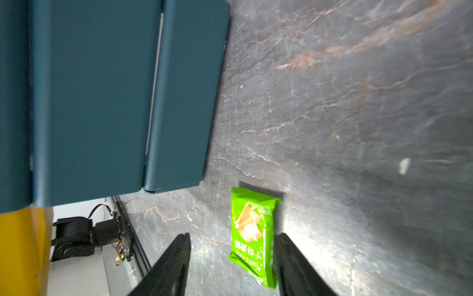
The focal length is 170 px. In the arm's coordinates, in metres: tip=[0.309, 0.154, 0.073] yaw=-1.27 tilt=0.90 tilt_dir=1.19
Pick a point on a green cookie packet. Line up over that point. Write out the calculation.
Green cookie packet: at (253, 206)
Spot straight below the gripper: (286, 213)
Gap right in the image ≈ -0.024 m
Gap up in the image ≈ 0.004 m
Image right, in the arm's axes = (cos(yaw), sin(yaw)) = (cos(-1.27), sin(-1.27)) = (0.296, -0.955)
Image up, in the arm's axes = (-sin(yaw), cos(yaw)) = (0.955, 0.296)
Move = gap right × image right + gap up × image up = -0.024 × (0.296, -0.955) + 0.004 × (0.955, 0.296) = (-0.003, 0.024) m
Goal = tip + move = (0.309, 0.154) + (-0.003, 0.024) = (0.306, 0.178) m
Length of the move = √((-0.003)² + 0.024²) = 0.024 m
Lined up before moving (within 0.02 m)? 0.024 ≥ 0.02, so no
